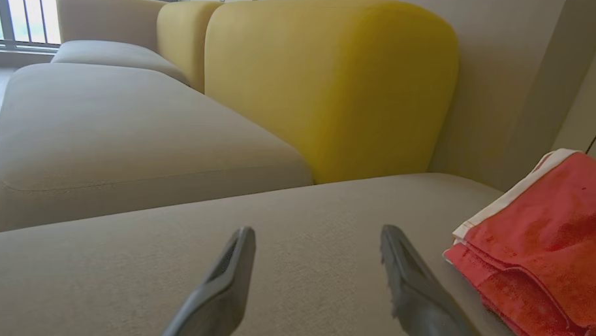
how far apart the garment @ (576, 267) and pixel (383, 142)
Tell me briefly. Around 52.6 cm.
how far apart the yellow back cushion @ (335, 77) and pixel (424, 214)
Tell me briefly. Around 39.1 cm.
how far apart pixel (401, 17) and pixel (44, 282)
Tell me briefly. Around 69.4 cm.
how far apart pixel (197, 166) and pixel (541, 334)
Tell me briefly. Around 53.6 cm.
